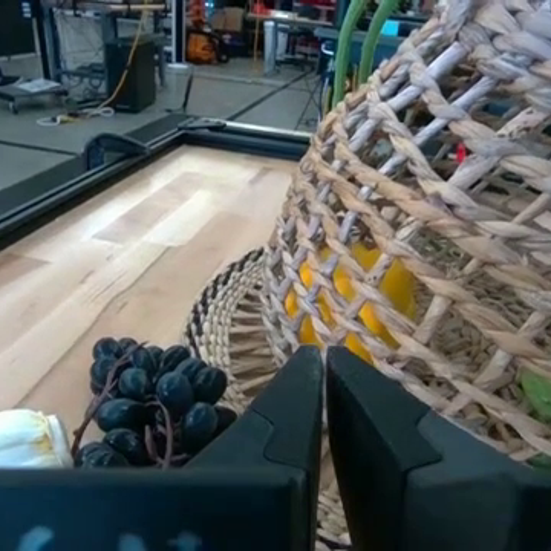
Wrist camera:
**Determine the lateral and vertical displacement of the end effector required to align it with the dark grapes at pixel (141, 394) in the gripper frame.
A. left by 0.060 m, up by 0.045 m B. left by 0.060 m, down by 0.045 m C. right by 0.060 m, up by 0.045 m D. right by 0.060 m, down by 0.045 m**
B. left by 0.060 m, down by 0.045 m

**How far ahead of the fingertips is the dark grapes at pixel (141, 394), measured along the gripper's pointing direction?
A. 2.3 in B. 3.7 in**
A. 2.3 in

